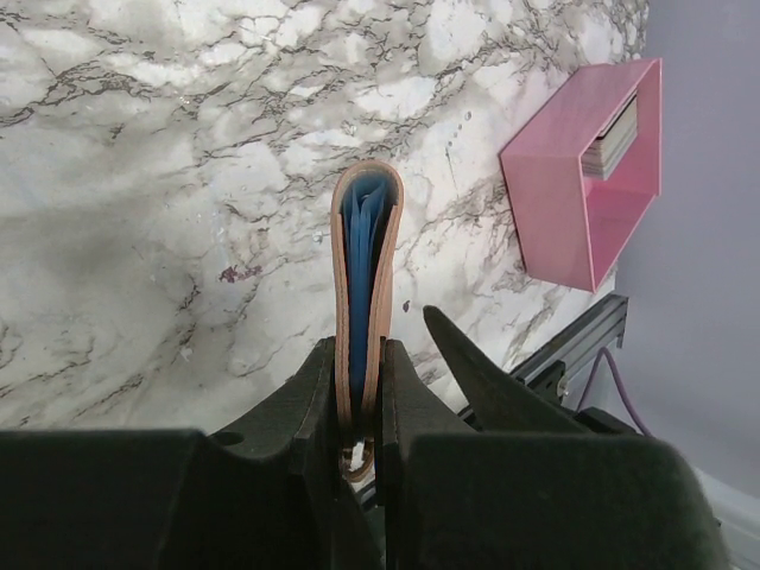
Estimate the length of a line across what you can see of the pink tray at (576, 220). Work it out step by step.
Physical size ≈ 21.7 cm
Edges: (580, 69), (580, 287)
Size in pixels = 287 − 69 = 218 px
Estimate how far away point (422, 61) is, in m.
0.315
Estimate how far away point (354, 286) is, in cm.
12.3
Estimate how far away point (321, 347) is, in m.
0.130
